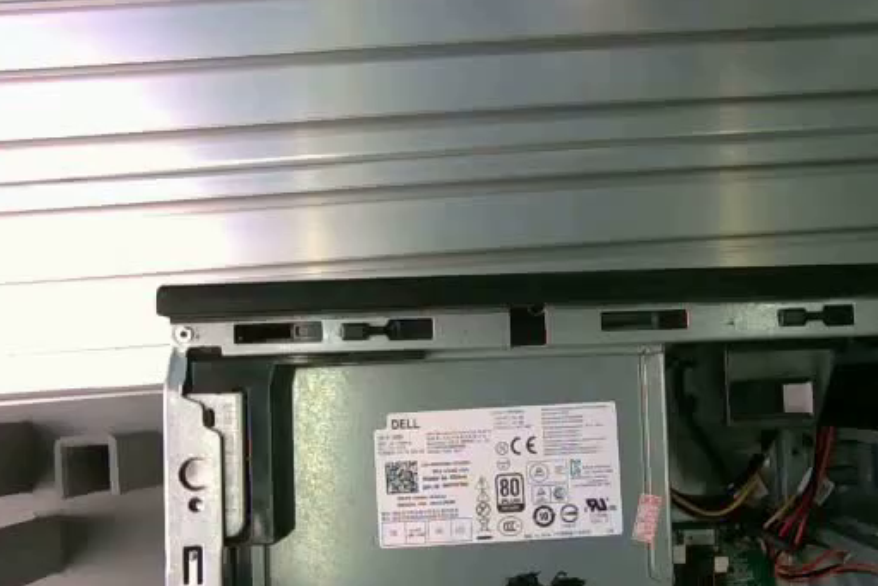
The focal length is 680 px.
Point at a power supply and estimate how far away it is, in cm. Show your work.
Pixel: (464, 463)
Opposite edges: (292, 485), (665, 468)
Size in pixels = √((665 - 292)² + (485 - 468)²) = 373 px
Actual size ≈ 11.8 cm
Depth = focal length · actual size / size in pixels = 680 · 11.8 / 373 = 21.5 cm
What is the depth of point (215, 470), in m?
0.200
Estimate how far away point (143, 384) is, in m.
0.371
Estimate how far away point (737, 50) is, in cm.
38.5
